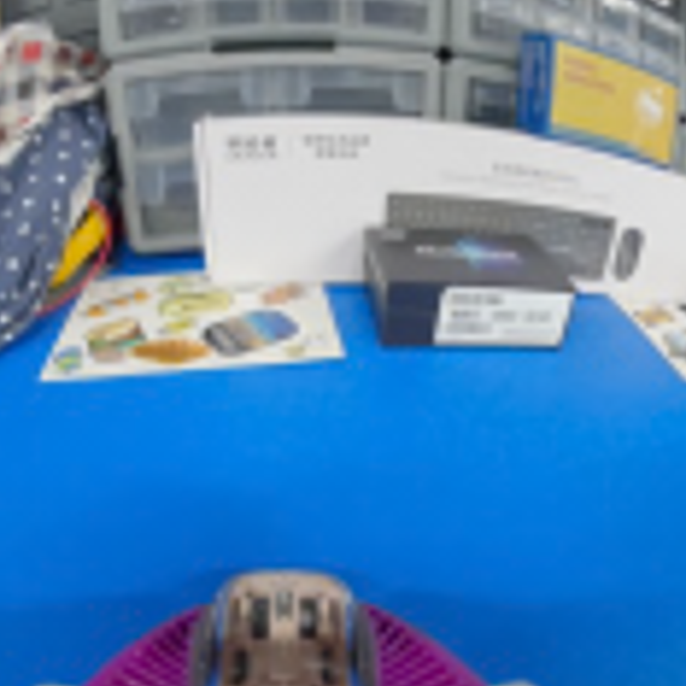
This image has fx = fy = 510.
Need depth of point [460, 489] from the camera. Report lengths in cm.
25.4 centimeters
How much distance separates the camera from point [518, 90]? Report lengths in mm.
402 millimeters
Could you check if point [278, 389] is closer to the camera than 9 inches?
no
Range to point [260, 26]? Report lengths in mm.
367 millimeters
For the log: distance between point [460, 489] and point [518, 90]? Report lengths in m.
0.353 meters
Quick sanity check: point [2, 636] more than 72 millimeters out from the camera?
yes
